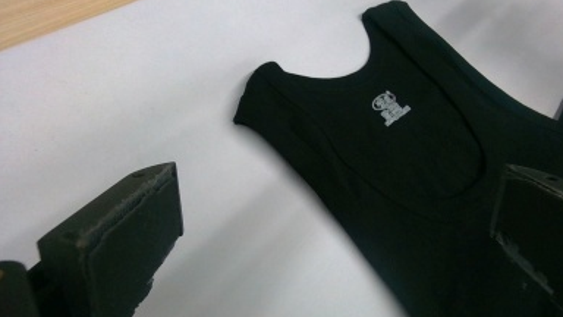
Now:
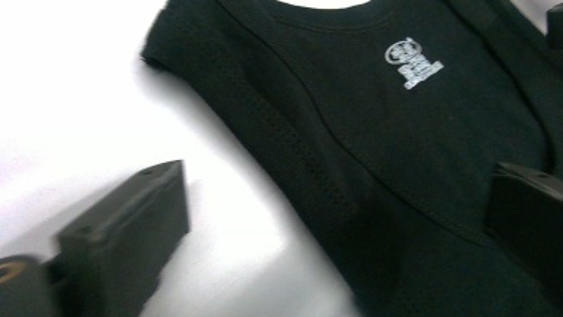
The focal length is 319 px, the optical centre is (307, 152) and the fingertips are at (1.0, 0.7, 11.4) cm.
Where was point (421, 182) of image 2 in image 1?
[395, 184]
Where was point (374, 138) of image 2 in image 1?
[365, 158]
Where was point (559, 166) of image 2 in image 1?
[488, 171]
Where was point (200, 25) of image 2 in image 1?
[264, 101]
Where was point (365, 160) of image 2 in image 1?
[360, 172]
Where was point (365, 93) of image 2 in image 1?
[359, 131]
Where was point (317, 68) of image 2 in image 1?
[329, 118]
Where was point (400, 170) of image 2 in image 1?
[382, 177]
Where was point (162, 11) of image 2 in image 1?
[242, 96]
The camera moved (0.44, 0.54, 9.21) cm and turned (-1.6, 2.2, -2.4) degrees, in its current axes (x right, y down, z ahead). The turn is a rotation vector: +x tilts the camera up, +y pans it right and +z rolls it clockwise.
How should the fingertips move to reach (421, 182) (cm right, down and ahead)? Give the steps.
In image 1: (395, 184)
Lens distortion: small
Without the rotation = (395, 184) rotated by (1.6, -2.2, 2.4) degrees = (381, 178)
Disparity in x = 381 - 421 = -40 px
Pixels from centre = 381 - 307 = 74 px
Depth = (focal length * move right - pixels from centre * move ahead) / disparity = (319 * 0.44 - 74 * 9.21) / (-40) = (140.36 - 681.54) / (-40) = -541.18 / (-40) = 13.5 cm
Right of the camera = (x - centre x) * depth / focal length = (421 - 307) * 13.5 / 319 = 4.8 cm
Down from the camera = (y - centre y) * depth / focal length = (182 - 152) * 13.5 / 319 = 1.3 cm
Offset = (right, down, depth) - fingertips = (4.8, 1.3, 13.5) - (1.0, 0.7, 11.4) = (3.8, 0.6, 2.1) cm
Between the fingers? no
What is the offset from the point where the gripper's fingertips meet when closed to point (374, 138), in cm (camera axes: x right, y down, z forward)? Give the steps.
In image 1: (365, 158)
Lens distortion: small
Without the rotation = (365, 158) rotated by (1.6, -2.2, 2.4) degrees = (352, 151)
Disparity in x = 352 - 374 = -22 px
Pixels from centre = 352 - 307 = 45 px
Depth = (focal length * move right - pixels from centre * move ahead) / disparity = (319 * 0.44 - 45 * 9.21) / (-22) = (140.36 - 414.45) / (-22) = -274.09 / (-22) = 12.5 cm
Right of the camera = (x - centre x) * depth / focal length = (374 - 307) * 12.5 / 319 = 2.6 cm
Down from the camera = (y - centre y) * depth / focal length = (138 - 152) * 12.5 / 319 = -0.5 cm
Offset = (right, down, depth) - fingertips = (2.6, -0.5, 12.5) - (1.0, 0.7, 11.4) = (1.6, -1.2, 1.1) cm
Between the fingers? maybe
